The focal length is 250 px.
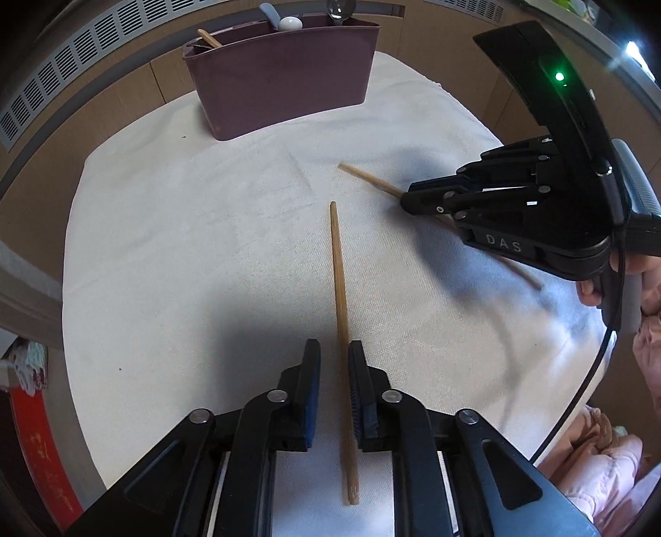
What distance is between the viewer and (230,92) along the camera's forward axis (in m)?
0.17

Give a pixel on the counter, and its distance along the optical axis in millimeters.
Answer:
(165, 248), 168 millimeters

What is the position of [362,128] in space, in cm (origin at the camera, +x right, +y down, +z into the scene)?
(3.1, -15.2, 22.3)

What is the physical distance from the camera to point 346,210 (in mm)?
183

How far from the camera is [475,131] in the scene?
228 millimetres

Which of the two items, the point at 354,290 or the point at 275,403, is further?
the point at 354,290

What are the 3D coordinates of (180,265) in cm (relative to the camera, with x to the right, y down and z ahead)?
(-11.1, -1.0, 16.3)

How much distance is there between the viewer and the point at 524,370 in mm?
139

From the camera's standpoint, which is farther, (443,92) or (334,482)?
(443,92)

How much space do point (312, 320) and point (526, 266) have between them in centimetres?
18.2

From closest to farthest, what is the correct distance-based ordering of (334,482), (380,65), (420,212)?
(334,482) < (420,212) < (380,65)

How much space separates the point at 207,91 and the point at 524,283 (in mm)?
314

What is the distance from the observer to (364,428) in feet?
0.22

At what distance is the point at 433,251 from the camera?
17.3 centimetres

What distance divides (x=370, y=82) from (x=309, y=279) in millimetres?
298

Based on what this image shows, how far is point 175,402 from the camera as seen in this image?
5.02 inches

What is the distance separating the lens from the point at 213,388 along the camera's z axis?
134 mm

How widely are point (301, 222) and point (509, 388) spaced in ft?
0.63
